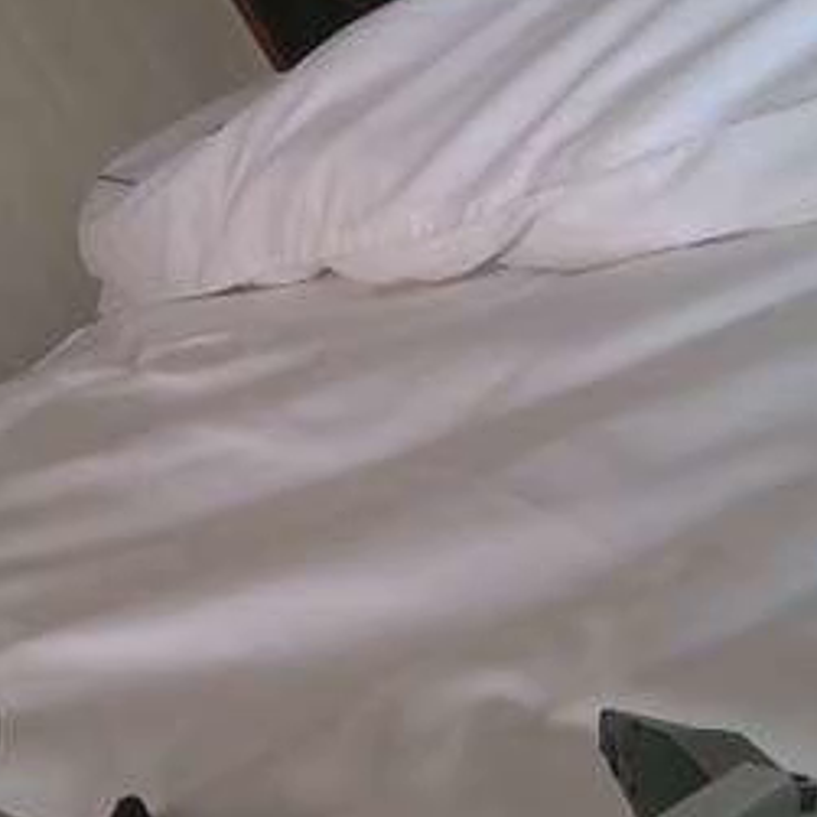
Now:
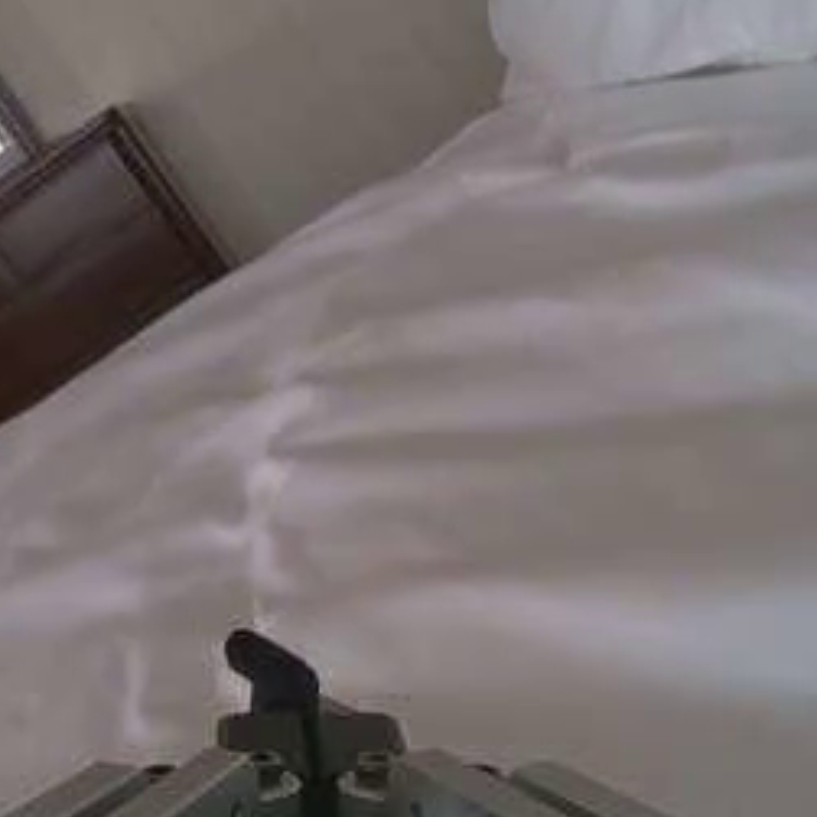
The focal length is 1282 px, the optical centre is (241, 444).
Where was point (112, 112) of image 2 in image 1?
out of view
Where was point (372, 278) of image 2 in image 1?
out of view
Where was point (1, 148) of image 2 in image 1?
out of view
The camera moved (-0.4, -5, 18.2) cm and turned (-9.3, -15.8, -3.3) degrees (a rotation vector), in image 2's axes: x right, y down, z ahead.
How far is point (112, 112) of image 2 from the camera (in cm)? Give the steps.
Match in image 1: out of view, so can't triangulate
Depth ≈ 276.4 cm
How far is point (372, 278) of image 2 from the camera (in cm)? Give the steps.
Match in image 1: out of view, so can't triangulate
Depth ≈ 81.4 cm
